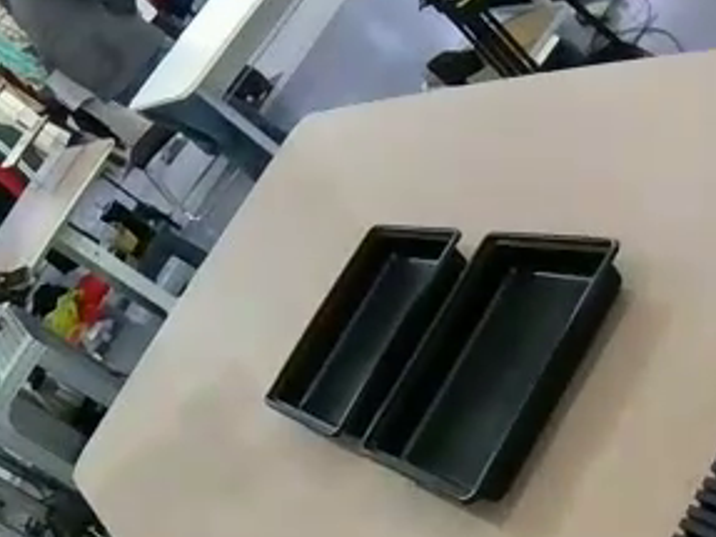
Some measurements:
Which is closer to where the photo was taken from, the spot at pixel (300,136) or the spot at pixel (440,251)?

The spot at pixel (440,251)

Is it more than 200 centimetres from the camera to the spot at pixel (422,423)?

No

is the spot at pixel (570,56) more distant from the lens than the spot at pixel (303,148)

Yes

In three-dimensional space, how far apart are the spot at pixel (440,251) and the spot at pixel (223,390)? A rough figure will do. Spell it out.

Thirty-one centimetres

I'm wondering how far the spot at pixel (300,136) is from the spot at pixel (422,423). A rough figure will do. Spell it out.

Sixty-six centimetres

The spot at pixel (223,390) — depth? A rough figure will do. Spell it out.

Ninety-three centimetres

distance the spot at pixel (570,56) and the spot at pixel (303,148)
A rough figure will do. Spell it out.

One hundred thirty-three centimetres

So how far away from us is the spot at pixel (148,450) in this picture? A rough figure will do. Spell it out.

Ninety-nine centimetres

